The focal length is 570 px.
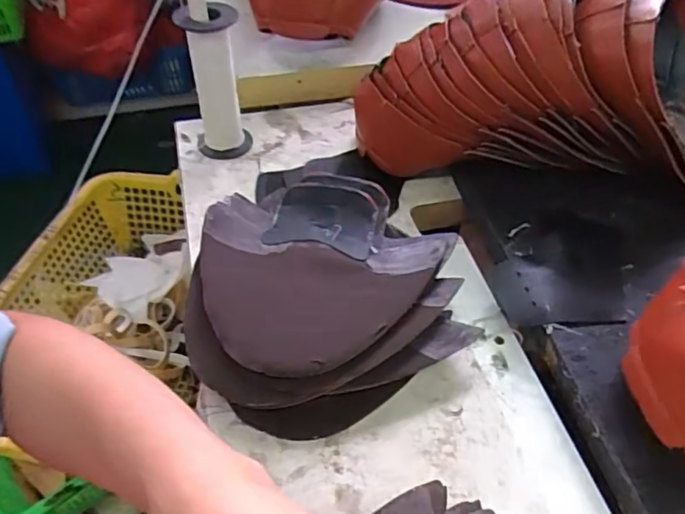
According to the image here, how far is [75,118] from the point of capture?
2.00 m

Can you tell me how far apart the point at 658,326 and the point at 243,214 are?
1.081 ft

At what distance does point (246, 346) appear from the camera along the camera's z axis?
40.2 centimetres

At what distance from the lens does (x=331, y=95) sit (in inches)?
27.68

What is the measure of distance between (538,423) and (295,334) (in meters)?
0.19

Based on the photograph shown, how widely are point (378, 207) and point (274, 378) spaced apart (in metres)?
0.17

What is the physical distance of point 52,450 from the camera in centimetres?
29.9

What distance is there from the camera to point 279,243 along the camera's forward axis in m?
0.47

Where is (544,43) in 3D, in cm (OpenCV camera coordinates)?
(17.7, -18.6, 51.1)

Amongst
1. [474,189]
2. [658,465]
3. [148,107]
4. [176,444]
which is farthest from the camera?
[148,107]

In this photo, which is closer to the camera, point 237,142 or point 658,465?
point 658,465

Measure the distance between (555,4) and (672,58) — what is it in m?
0.19

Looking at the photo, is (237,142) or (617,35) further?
(237,142)

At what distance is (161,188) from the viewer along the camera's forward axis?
921 millimetres

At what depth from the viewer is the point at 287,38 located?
0.72m

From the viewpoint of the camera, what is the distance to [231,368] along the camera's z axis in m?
0.40

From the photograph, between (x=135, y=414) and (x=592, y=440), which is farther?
(x=592, y=440)

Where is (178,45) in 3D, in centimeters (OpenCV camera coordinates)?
(-48.8, -62.7, 172.6)

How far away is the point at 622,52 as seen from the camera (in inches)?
19.63

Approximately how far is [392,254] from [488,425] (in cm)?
15.0

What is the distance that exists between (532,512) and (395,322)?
158 mm

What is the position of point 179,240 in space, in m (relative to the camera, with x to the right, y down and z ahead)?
(-0.267, -0.025, 0.930)

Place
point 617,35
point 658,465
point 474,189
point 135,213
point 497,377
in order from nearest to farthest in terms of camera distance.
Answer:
point 658,465
point 497,377
point 617,35
point 474,189
point 135,213
